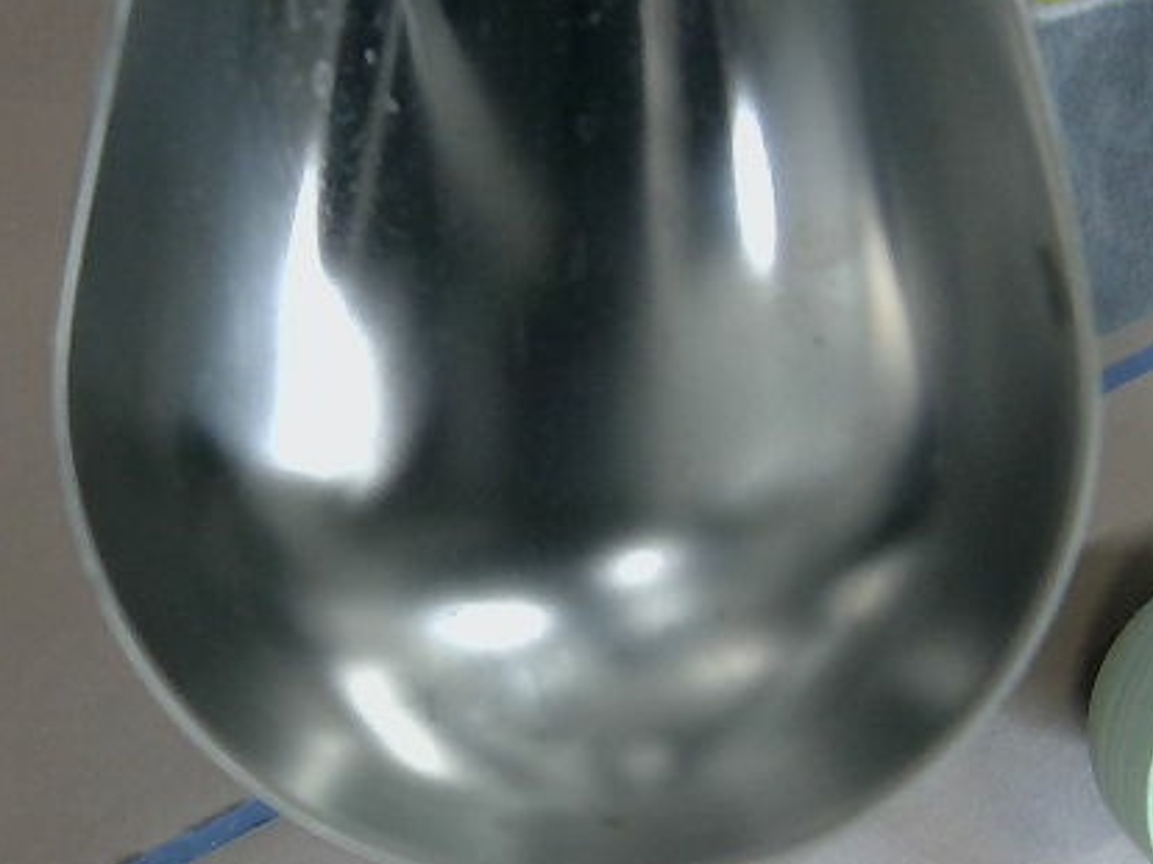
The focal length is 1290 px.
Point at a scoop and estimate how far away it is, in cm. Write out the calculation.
Pixel: (577, 358)
Endpoints: (71, 482), (1084, 482)
Size in pixels = 1084 - 71 = 1013 px
Real size ≈ 8.8 cm
Depth = focal length × real size / size in pixels = 1290 × 8.8 / 1013 = 11.2 cm
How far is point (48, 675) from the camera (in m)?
0.358
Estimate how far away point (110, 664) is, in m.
0.363
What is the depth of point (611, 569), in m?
0.113
